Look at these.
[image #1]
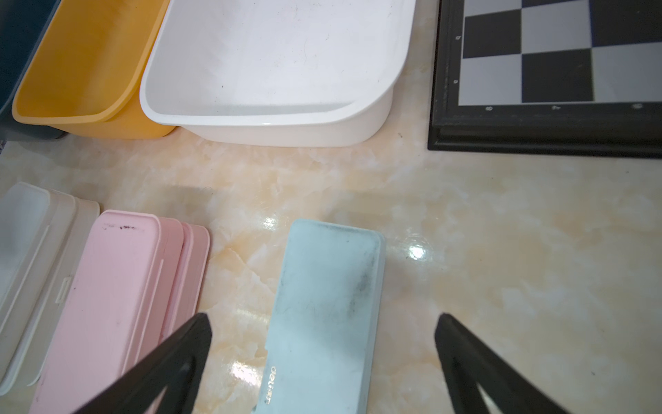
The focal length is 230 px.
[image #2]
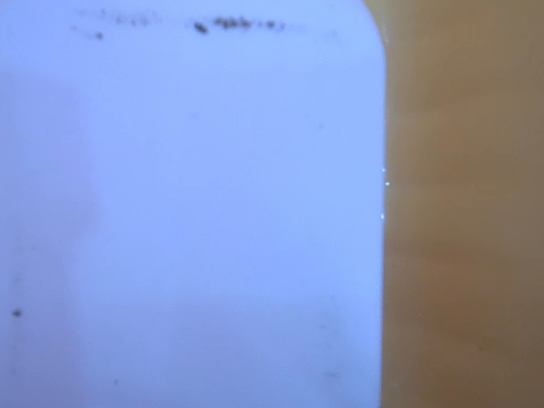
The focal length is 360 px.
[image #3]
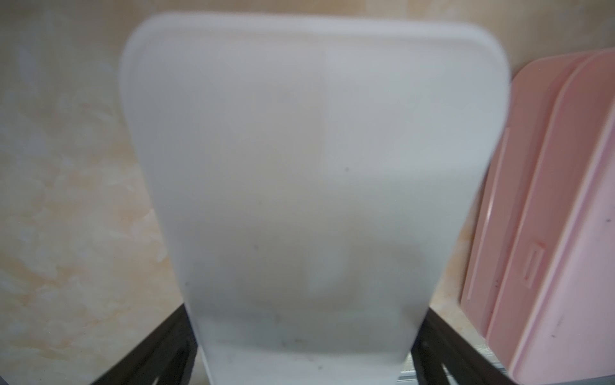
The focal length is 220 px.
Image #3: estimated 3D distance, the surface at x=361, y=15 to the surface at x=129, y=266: 237 mm
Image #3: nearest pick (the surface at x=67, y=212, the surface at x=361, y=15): the surface at x=361, y=15
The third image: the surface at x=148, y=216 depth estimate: 159 mm
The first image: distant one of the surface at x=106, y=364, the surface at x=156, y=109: the surface at x=156, y=109
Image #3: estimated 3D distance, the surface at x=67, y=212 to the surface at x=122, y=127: 81 mm
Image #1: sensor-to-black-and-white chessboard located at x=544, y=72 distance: 151 mm
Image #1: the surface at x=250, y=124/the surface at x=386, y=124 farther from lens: the surface at x=386, y=124
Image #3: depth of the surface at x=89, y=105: 129 mm
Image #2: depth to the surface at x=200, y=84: 67 mm
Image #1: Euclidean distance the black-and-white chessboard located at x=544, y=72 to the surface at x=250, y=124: 201 mm
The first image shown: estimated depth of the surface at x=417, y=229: 186 mm
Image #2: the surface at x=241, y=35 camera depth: 70 mm
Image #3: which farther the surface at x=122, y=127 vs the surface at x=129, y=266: the surface at x=129, y=266
